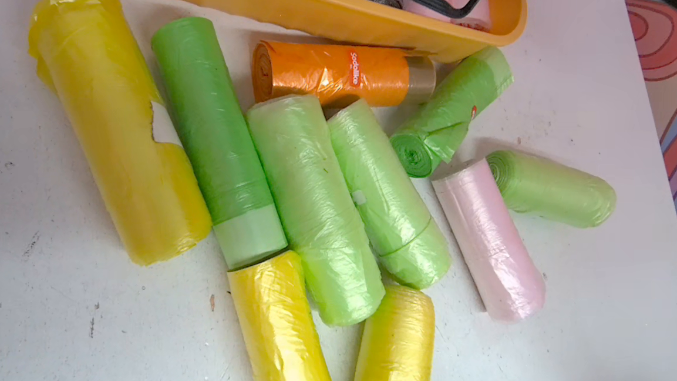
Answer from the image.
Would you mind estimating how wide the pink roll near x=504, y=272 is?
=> 0.046 m.
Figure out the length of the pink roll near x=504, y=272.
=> 0.126 m.
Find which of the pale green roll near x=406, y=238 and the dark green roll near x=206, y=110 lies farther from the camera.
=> The pale green roll.
